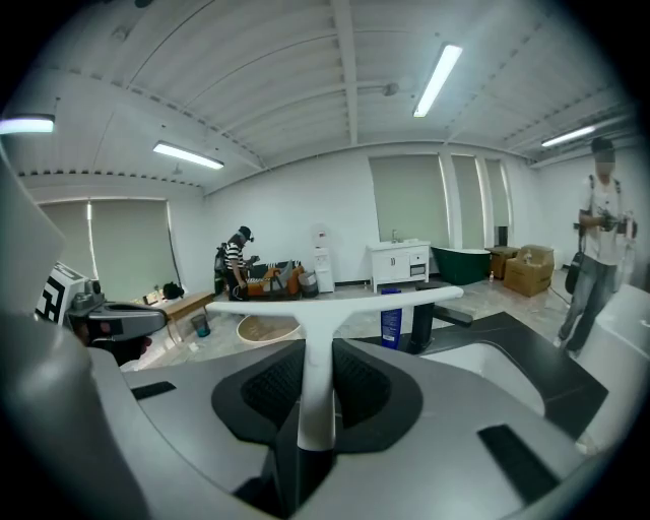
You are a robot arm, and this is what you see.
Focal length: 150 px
What's the depth of pixel 330,166 in this frame? Answer: 268 centimetres
Tell me the distance from the camera to pixel 396,173. Answer: 254 centimetres
Order pixel 380,390 and pixel 365,331 by distance to the camera: which is closest? Answer: pixel 380,390
What is the distance between the camera and pixel 389,225? Answer: 276 centimetres
Along the viewing direction, how far away is pixel 199,242? Answer: 309 centimetres
